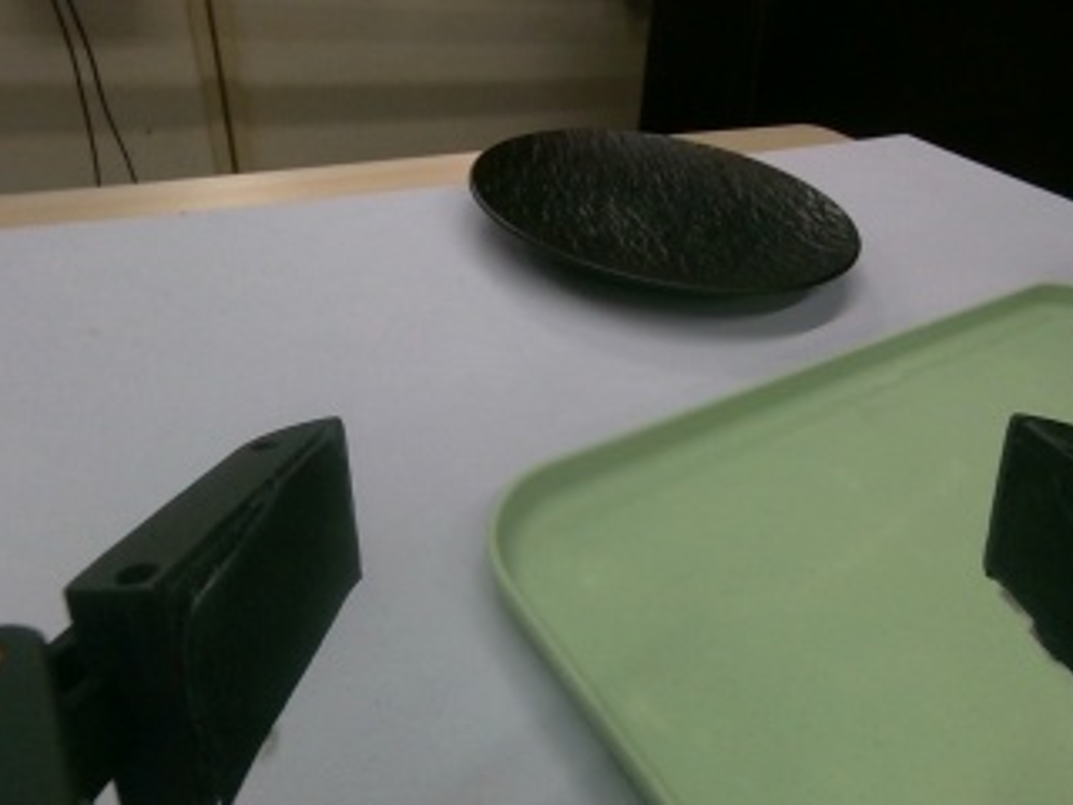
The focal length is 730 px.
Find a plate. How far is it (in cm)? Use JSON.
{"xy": [662, 209], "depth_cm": 41.1}
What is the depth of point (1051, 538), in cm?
8.1
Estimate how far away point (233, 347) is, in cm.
26.4
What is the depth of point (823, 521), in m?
0.229
